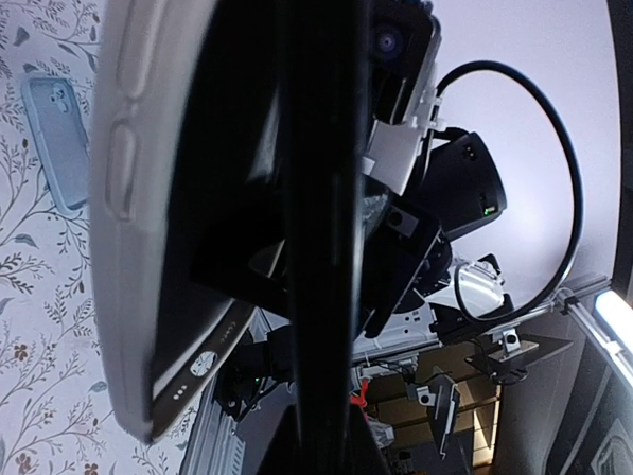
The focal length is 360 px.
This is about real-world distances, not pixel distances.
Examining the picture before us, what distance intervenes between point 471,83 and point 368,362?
66.9cm

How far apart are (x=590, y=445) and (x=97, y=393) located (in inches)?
169.78

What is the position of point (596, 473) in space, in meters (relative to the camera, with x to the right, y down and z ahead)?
(2.807, 2.384, 2.326)

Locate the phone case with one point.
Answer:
(133,198)

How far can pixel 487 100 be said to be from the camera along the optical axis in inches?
23.24

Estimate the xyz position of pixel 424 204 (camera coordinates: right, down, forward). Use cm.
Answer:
(6.5, -2.0, 21.2)

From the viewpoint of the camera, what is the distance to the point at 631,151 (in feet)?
5.982

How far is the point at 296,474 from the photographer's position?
6.3cm

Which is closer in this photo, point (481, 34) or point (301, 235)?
point (301, 235)

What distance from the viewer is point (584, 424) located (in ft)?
8.487

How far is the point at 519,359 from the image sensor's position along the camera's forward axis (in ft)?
2.389

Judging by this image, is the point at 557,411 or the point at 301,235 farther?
the point at 557,411

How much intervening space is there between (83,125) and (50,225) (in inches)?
5.07

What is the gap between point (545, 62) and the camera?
54.7 centimetres

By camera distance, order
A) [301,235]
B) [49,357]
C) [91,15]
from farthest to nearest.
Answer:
[91,15] → [49,357] → [301,235]

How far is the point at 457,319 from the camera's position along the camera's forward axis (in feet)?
1.543

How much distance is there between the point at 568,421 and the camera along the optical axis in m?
3.022

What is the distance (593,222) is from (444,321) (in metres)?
0.555
